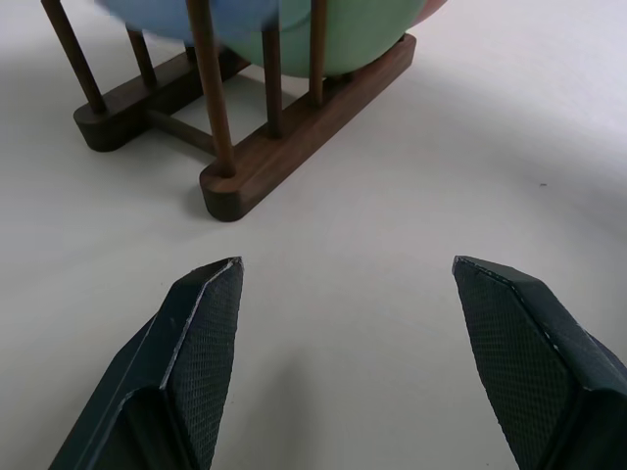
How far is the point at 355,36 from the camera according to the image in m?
0.189

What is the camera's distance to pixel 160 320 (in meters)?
0.068

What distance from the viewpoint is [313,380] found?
0.130m

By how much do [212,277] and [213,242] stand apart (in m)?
0.094

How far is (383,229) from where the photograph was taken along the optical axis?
0.180 metres

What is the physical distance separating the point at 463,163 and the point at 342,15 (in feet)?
0.330

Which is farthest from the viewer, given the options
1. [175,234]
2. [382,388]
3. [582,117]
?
[582,117]

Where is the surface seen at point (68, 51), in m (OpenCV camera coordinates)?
(-0.113, -0.086, 0.175)

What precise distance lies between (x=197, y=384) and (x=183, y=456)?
1.1cm

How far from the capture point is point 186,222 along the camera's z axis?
7.09 inches

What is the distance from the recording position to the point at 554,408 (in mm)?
62

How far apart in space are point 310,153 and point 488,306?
0.146m

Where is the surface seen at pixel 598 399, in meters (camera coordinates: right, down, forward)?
(0.042, 0.024, 0.056)

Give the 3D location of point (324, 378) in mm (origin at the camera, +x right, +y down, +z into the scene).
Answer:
(4, 48, 130)

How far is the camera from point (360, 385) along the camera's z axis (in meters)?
0.129

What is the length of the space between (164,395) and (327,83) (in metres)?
0.208

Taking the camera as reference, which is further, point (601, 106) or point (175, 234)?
point (601, 106)

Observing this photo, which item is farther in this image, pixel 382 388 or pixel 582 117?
pixel 582 117

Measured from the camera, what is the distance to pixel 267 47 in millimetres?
155

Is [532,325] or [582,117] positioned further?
[582,117]

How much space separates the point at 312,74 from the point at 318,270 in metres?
0.103

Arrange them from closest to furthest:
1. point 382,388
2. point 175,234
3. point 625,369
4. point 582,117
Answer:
point 625,369, point 382,388, point 175,234, point 582,117

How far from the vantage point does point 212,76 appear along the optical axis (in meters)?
0.136
